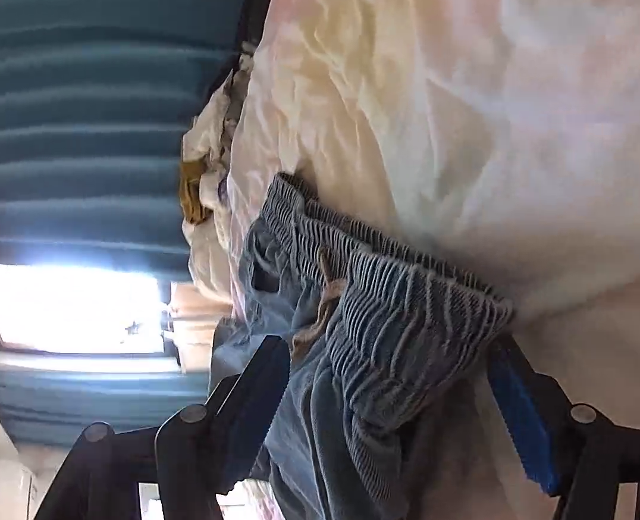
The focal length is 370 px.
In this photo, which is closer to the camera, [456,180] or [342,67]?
[456,180]

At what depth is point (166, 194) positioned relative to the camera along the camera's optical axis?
5.154 feet

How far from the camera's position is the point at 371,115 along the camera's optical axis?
0.24 m

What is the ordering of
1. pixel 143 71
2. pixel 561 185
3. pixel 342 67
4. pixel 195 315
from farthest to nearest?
pixel 195 315 → pixel 143 71 → pixel 342 67 → pixel 561 185

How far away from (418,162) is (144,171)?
1.60m

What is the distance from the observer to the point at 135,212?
1.55 meters

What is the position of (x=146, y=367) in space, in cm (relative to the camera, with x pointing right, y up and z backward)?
(-109.7, -65.9, -200.8)

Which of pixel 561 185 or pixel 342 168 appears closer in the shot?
pixel 561 185

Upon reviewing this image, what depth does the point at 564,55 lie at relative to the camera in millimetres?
94

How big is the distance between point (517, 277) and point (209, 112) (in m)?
1.14

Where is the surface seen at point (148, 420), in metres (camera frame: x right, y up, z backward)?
(-1.139, -1.016, -2.006)

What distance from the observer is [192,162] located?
1.23 meters

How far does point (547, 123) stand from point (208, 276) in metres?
1.38

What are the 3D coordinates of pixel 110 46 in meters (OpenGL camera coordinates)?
(-0.936, 0.862, -1.158)

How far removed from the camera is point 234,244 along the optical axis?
687 millimetres

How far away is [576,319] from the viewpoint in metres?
0.10

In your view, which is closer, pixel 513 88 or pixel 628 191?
pixel 628 191

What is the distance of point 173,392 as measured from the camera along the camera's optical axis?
6.402ft

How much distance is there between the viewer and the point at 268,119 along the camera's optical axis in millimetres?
487

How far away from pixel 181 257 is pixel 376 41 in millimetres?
1648

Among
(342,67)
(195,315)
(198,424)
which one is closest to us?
(198,424)

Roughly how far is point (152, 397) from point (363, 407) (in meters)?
2.21

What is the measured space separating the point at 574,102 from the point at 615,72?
0.02 m
